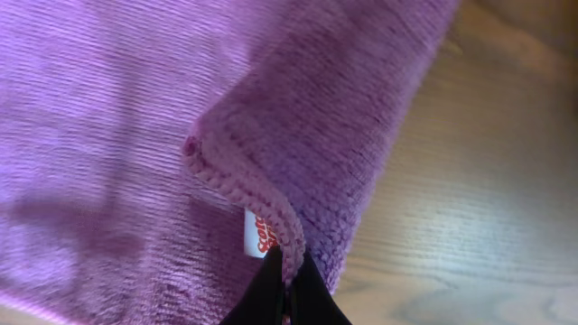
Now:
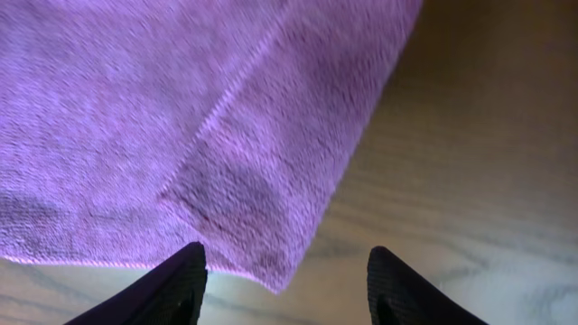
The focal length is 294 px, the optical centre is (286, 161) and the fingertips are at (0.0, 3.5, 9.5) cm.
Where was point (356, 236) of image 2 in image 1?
[367, 277]
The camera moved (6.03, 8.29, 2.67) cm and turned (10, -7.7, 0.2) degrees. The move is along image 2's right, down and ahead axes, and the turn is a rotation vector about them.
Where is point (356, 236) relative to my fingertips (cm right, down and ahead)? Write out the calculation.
In image 1: (367, 277)
Lens distortion: small
With the camera's turn undone = (367, 277) rotated by (-10, 7.7, -0.2) degrees = (422, 349)
Shift in y = 349 - 236 = 113 px
Pixels from centre = 349 - 161 = 188 px
Depth = (focal length · move down - pixels from centre · move ahead) / shift = (294 · 8.29 - 188 · 2.67) / 113 = (2437.26 - 501.96) / 113 = 1935.3 / 113 = 17.1 cm
Right of the camera = (x - centre x) · depth / focal length = (356 - 286) · 17.1 / 294 = 4.1 cm
Down from the camera = (y - centre y) · depth / focal length = (236 - 161) · 17.1 / 294 = 4.4 cm
Offset = (right, down, depth) - fingertips = (4.1, 4.4, 17.1) - (0.0, 3.5, 9.5) = (4.1, 0.9, 7.6) cm
Would closing now pinch that exact spot? no
